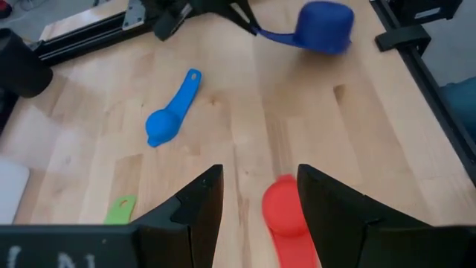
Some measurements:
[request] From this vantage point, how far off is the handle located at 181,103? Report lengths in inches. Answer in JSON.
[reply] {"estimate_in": 14.4}
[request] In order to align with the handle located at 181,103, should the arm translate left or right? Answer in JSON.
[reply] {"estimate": "left"}
